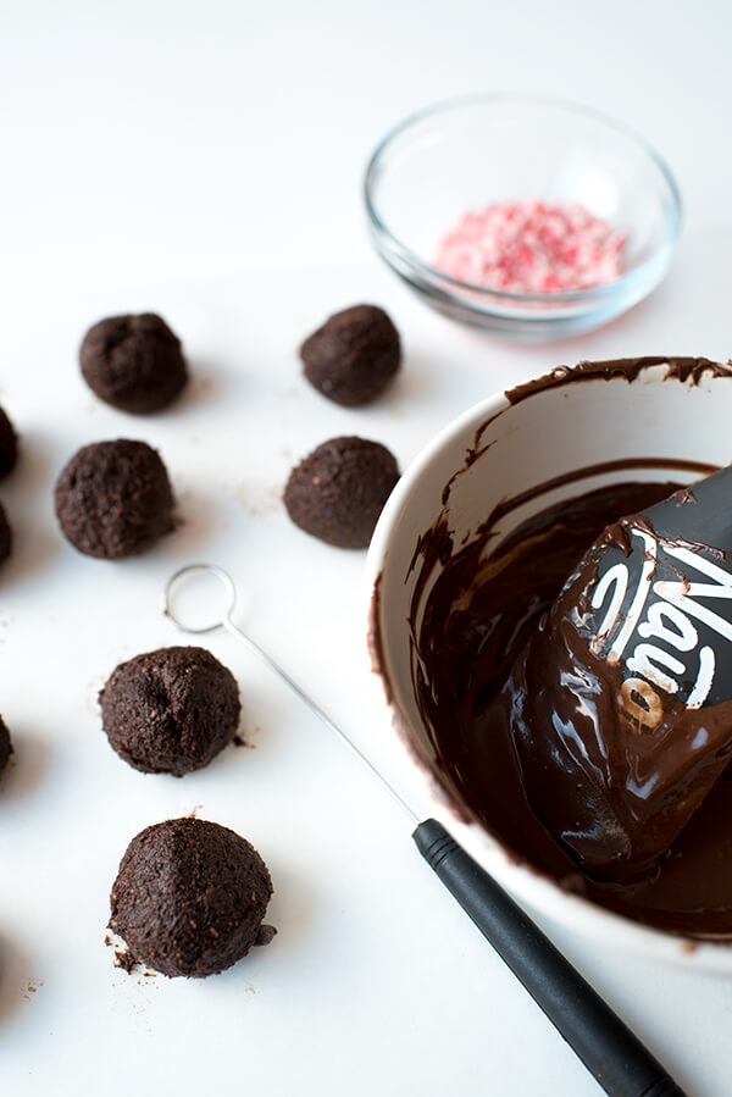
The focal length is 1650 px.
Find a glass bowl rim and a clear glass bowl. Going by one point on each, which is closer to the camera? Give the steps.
Glass bowl rim: pixel (504, 294), depth ≈ 49.8 cm
Clear glass bowl: pixel (510, 172), depth ≈ 56.3 cm
Depths: 49.8 < 56.3
Answer: glass bowl rim
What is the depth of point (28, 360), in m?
0.510
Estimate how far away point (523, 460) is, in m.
0.413
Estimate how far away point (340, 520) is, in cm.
46.6
